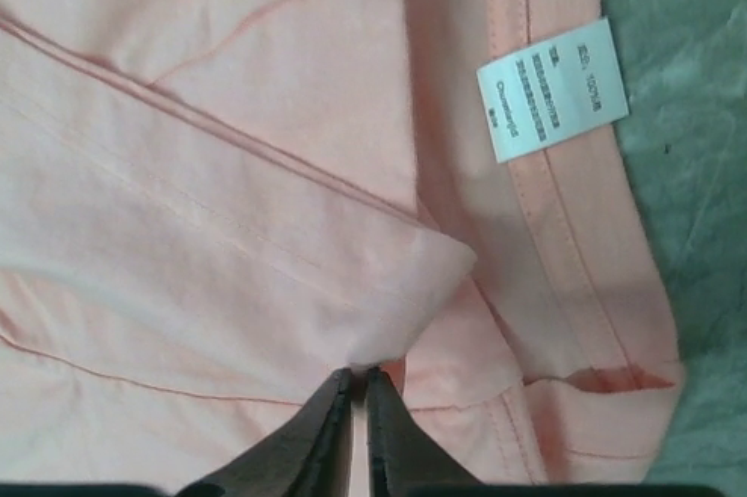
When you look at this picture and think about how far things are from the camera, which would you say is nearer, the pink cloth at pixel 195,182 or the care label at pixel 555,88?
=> The care label.
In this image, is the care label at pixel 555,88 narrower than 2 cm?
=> No
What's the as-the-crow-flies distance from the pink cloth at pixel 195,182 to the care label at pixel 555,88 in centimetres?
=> About 11.3 cm apart.
